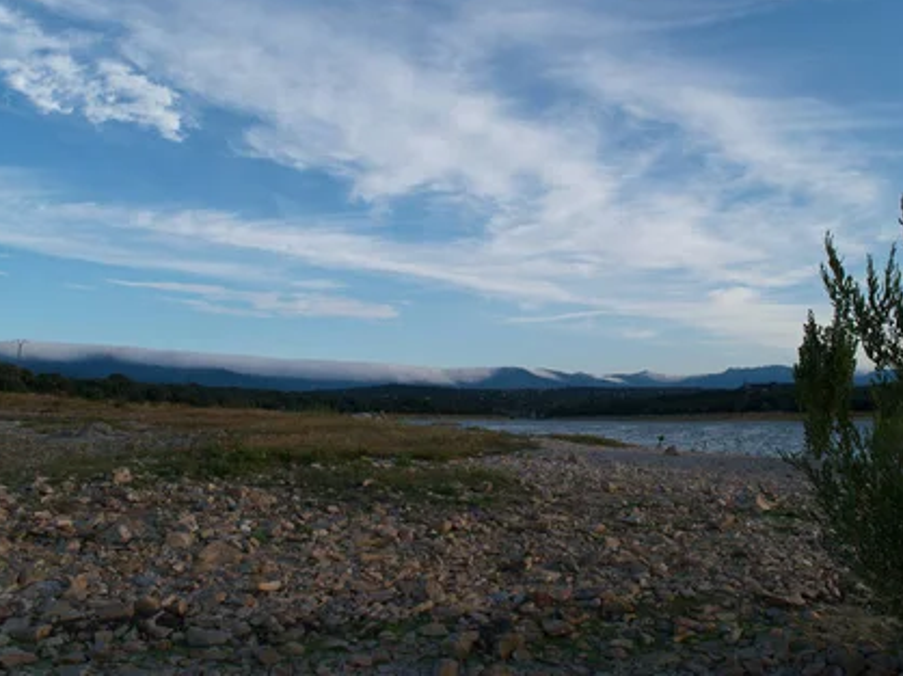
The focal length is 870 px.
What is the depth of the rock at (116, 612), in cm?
770.7
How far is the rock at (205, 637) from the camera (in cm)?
733.8
